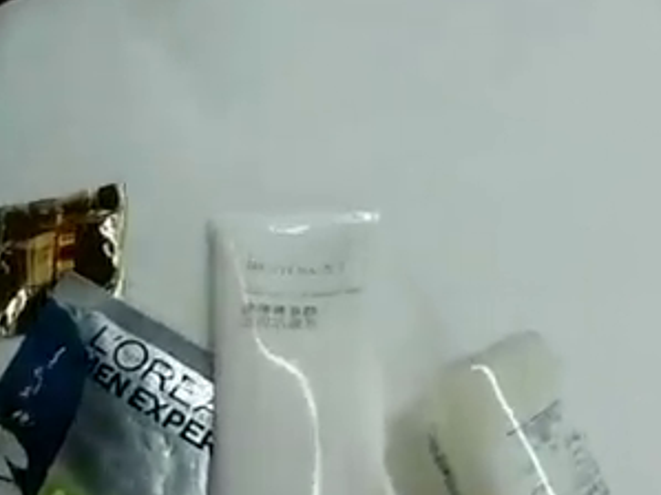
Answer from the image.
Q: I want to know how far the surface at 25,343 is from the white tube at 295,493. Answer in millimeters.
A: 112 millimeters
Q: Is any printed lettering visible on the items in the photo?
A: Yes, it is.
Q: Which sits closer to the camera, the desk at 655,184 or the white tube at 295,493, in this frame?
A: the white tube
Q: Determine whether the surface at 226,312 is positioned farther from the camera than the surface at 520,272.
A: no
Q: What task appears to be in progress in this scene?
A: The gripper appears to be about to pick up or sort packaged items lying on a white surface.
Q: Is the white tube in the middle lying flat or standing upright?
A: Lying flat.
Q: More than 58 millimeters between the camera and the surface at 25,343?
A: yes
